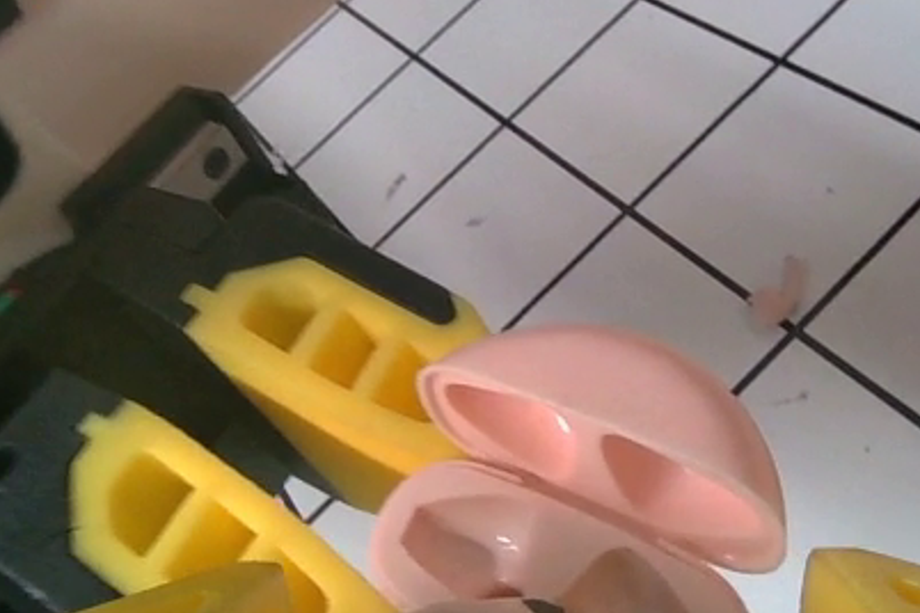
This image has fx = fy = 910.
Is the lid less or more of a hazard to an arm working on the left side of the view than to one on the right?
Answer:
less
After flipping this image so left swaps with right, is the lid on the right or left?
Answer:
left
